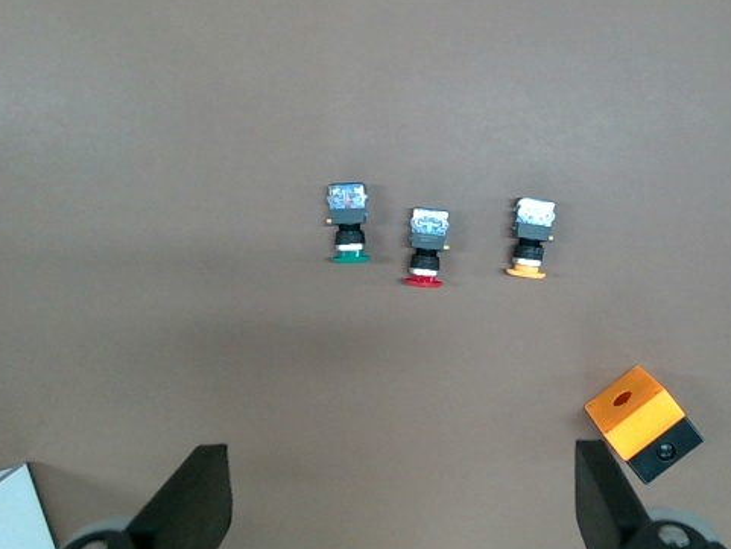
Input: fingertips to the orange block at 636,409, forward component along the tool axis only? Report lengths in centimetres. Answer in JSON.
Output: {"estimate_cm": 37}
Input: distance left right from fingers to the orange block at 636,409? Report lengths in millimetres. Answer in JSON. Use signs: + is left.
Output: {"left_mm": -195}
